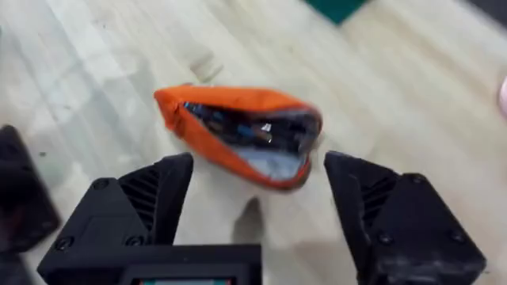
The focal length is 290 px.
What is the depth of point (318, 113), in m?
0.35
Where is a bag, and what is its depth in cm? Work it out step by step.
Location: (250, 127)
Opposite edges: (155, 91), (308, 153)
Span in the image = sqrt((308 - 155)**2 + (153 - 91)**2) = 165 px
True span ~ 22.0 cm
Distance = focal length * true span / span in the image = 290 * 22.0 / 165 = 38.7 cm
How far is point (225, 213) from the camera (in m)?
0.40
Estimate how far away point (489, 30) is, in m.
0.44
